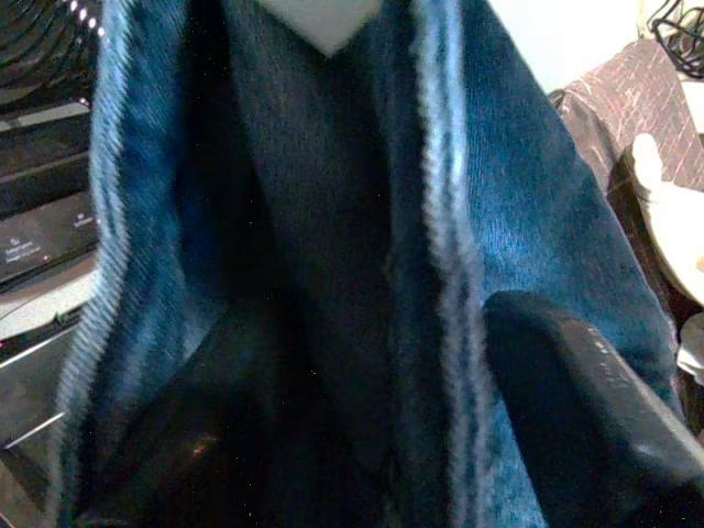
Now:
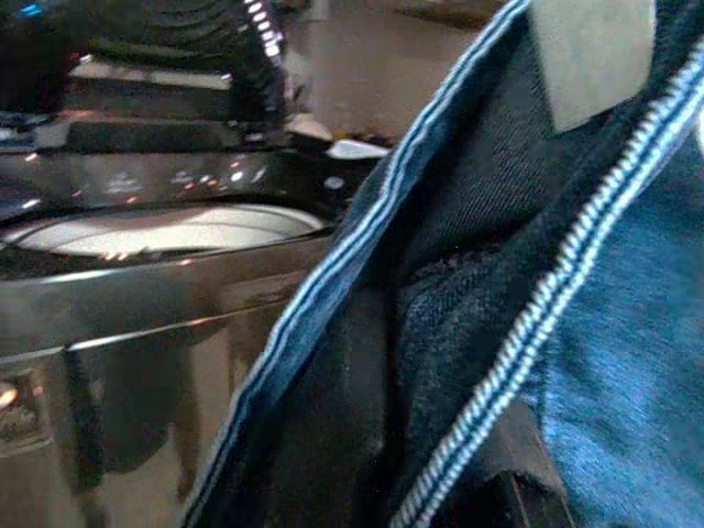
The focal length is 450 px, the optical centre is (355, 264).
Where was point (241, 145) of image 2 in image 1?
hidden
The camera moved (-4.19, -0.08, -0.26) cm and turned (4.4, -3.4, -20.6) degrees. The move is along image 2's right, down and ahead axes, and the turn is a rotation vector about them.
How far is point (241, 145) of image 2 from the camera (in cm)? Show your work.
Same point in image 1: hidden, so can't triangulate
Estimated depth: about 68.5 cm
